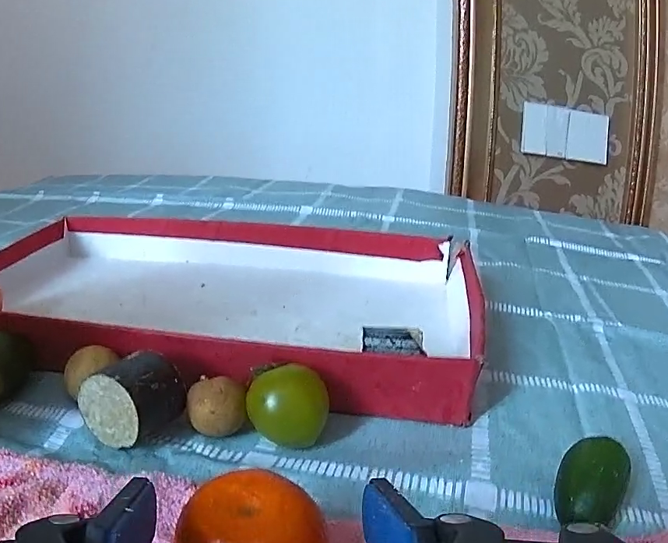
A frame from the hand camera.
> Which is closer to where the photo was taken from, point [275, 234] or point [521, 58]? Answer in JSON.
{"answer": "point [275, 234]"}
> Which is closer to where the photo was taken from, point [475, 26] or point [547, 234]? Answer in JSON.
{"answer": "point [547, 234]"}
> Which is closer to where the photo was taken from, point [642, 121] or point [154, 463]? Answer in JSON.
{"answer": "point [154, 463]"}
> Less than 50 in between the lens and point [581, 230]? Answer in JSON.
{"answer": true}
